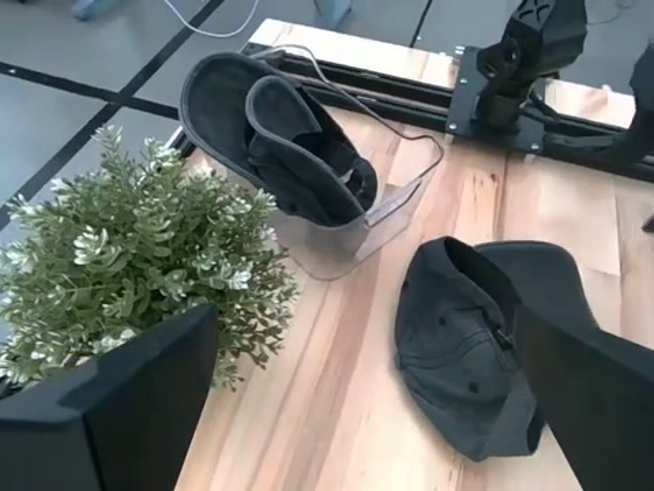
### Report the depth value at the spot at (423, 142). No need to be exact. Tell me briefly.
About 60 cm.

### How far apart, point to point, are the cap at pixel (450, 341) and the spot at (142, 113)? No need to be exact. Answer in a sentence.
It's about 194 cm.

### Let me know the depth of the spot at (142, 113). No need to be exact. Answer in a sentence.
The spot at (142, 113) sits about 197 cm away.

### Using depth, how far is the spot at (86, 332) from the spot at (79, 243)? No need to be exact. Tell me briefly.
Looks like 5 cm.

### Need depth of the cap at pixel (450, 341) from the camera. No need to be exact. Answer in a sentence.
The camera is 41 cm from the cap at pixel (450, 341).

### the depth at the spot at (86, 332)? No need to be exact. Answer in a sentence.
I'd say 24 cm.

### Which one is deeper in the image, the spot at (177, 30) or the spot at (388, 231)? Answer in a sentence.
The spot at (177, 30) is further.

